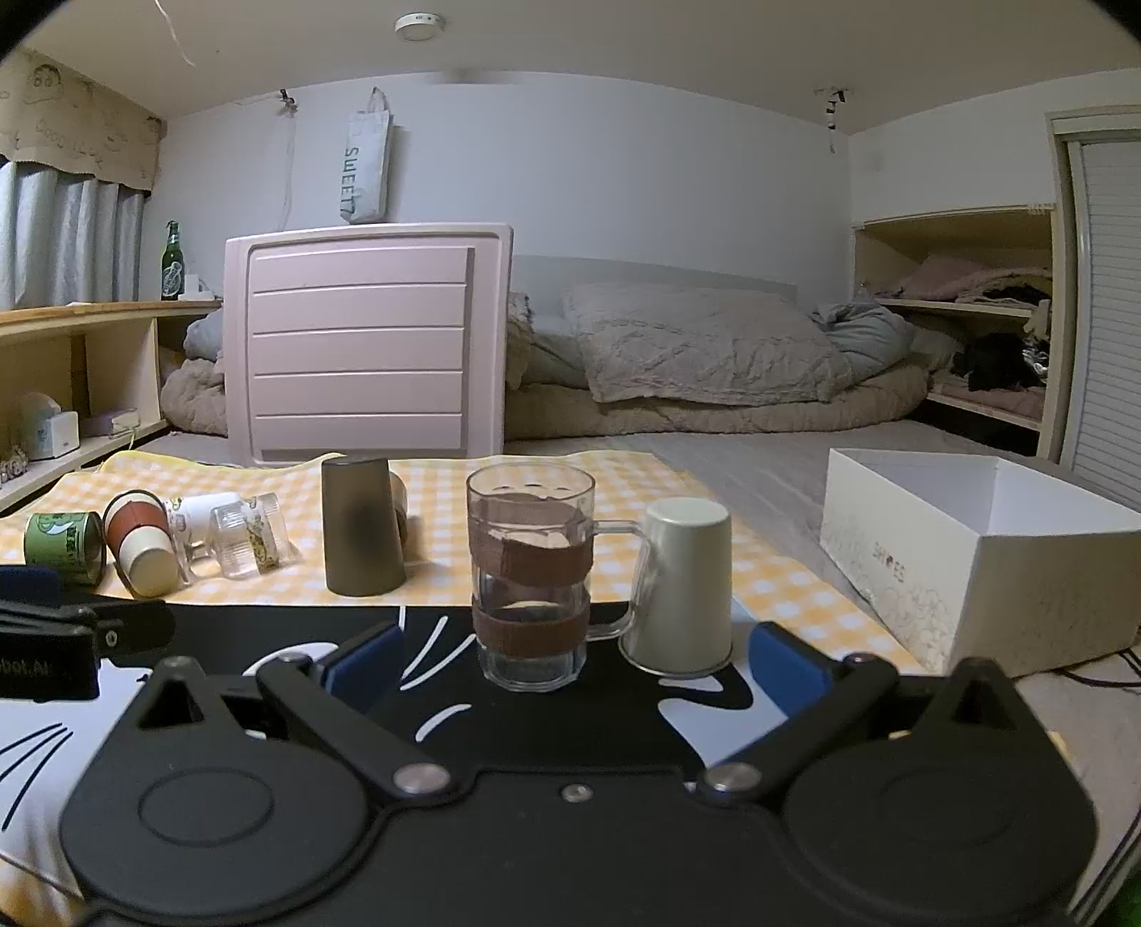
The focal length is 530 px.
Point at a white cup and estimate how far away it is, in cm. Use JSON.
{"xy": [679, 635], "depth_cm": 33.1}
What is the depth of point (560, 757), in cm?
26.1
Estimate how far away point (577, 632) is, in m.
0.320
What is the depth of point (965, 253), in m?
1.162
